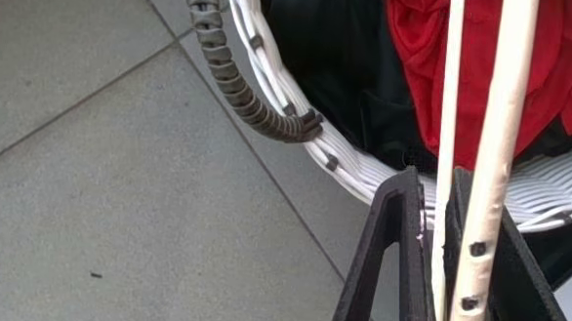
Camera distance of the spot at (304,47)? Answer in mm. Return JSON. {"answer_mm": 411}
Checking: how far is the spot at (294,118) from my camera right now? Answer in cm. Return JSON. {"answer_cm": 34.2}
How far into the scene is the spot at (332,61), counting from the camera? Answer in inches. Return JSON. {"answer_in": 16.5}
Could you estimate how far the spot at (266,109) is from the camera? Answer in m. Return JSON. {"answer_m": 0.310}
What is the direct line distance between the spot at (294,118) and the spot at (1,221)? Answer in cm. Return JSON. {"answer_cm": 42.3}
